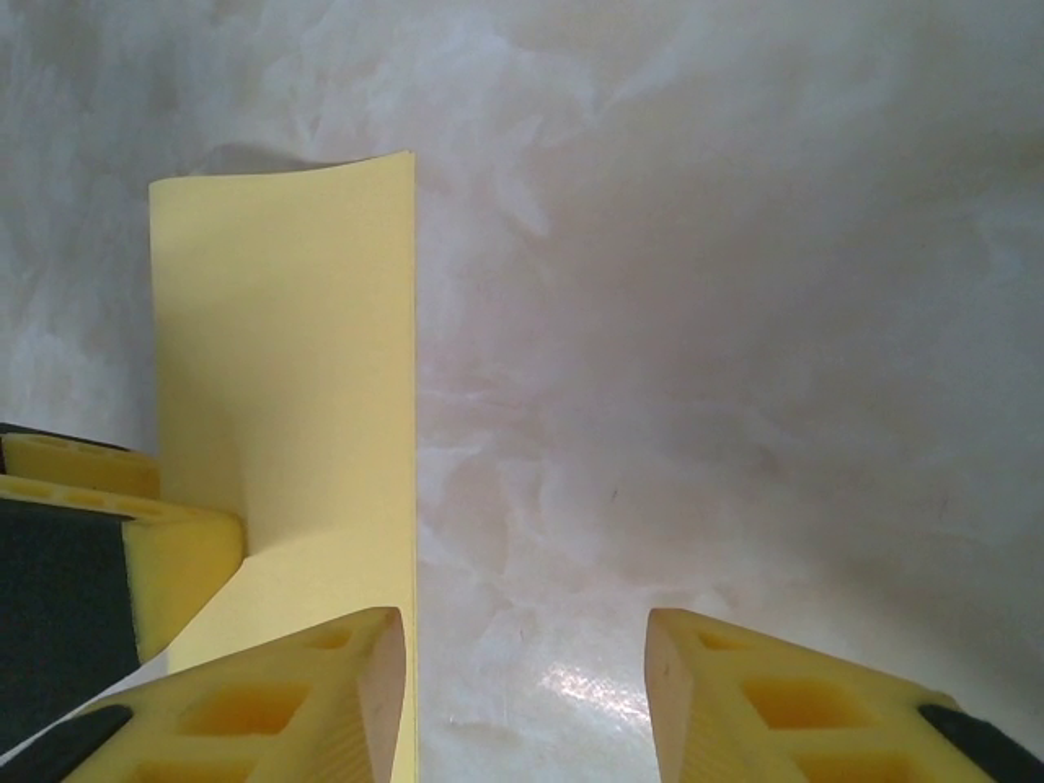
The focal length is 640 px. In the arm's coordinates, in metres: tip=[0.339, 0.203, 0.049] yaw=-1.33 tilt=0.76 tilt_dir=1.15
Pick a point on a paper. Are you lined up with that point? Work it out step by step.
Paper: pixel (284, 269)
Going straight down, the gripper lands at: (643, 578)
Gap right in the image ≈ -0.111 m
Gap up in the image ≈ 0.073 m
Image right, in the arm's axes = (cos(yaw), sin(yaw)) = (cos(-1.33), sin(-1.33)) = (0.238, -0.971)
Image up, in the arm's axes = (-sin(yaw), cos(yaw)) = (0.971, 0.238)
Move = gap right * image right + gap up * image up = -0.111 * (0.238, -0.971) + 0.073 * (0.971, 0.238) = (0.044, 0.125) m
Goal = tip + move = (0.339, 0.203) + (0.044, 0.125) = (0.383, 0.328) m
Distance to move = sqrt(0.044^2 + 0.125^2) = 0.133 m
Lined up (within 0.02 m)? 0.133 >= 0.02, so no
